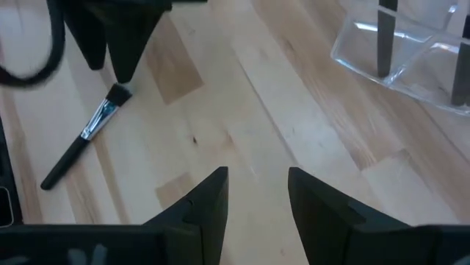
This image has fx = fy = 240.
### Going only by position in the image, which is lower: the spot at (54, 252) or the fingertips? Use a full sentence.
The spot at (54, 252) is lower in the image.

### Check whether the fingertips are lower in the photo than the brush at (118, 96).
Yes.

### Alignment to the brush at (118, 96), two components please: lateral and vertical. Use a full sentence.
Lining the jaws up with the brush at (118, 96) requires a translation of 14 centimetres to the left and 0 centimetres up.

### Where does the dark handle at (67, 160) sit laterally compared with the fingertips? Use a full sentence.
Measured sideways from the fingers, the position of the dark handle at (67, 160) is 19 centimetres to the left.

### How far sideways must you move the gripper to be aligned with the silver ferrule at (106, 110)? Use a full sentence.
Measured sideways from the fingers, the position of the silver ferrule at (106, 110) is 15 centimetres to the left.

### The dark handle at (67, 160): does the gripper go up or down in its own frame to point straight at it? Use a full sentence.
In the gripper's frame, pointing straight at the dark handle at (67, 160) requires the gripper to move down.

